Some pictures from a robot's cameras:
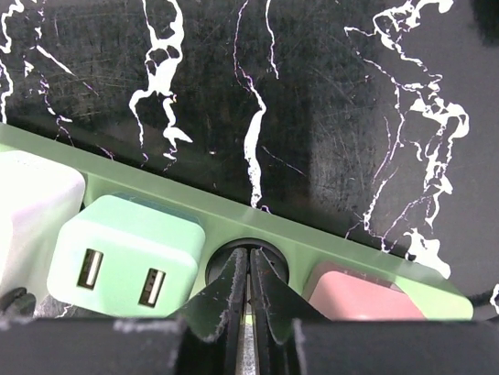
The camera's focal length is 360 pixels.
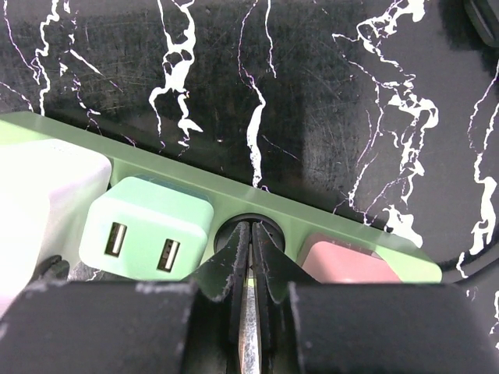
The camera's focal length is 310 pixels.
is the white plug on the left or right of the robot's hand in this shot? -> left
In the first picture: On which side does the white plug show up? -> left
